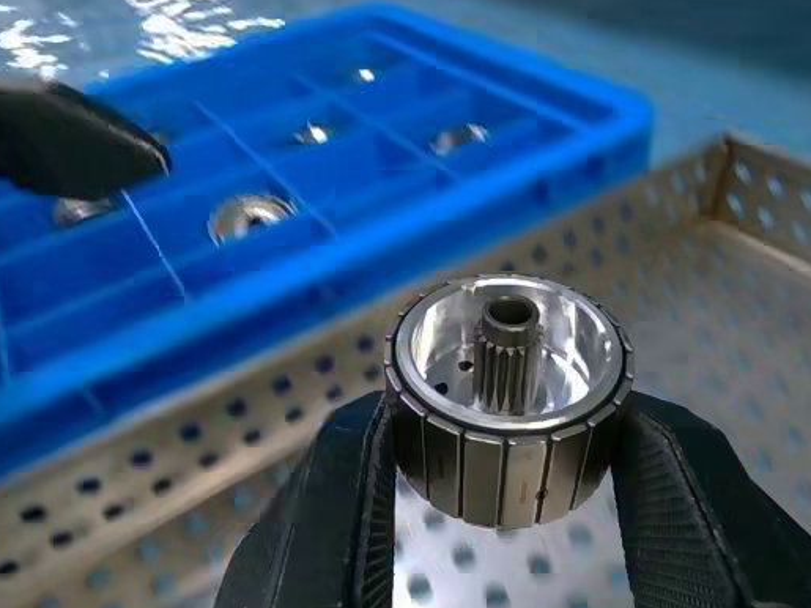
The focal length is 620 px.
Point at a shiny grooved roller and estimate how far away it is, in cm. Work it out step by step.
Pixel: (511, 366)
Endpoints: (509, 274), (509, 526)
Apparent size = 526 − 274 = 252 px
True size ≈ 3.9 cm
Distance from the camera = focal length × true size ÷ apparent size = 620 × 3.9 ÷ 252 = 9.6 cm
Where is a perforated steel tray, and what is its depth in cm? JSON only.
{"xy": [770, 284], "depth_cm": 24.1}
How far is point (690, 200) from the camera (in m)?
0.272
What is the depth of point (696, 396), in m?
0.208
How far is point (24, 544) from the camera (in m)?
0.174
